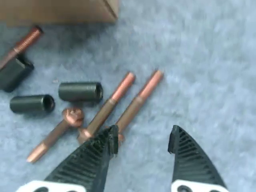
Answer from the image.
The distance from the camera to the surface at column 10, row 167 is 184 millimetres.
Out of the sleeve seen at column 80, row 91 and the surface at column 197, row 167, closest to the camera is the surface at column 197, row 167.
The difference in camera distance, the surface at column 21, row 66 minus the surface at column 186, row 176, is 81 millimetres.
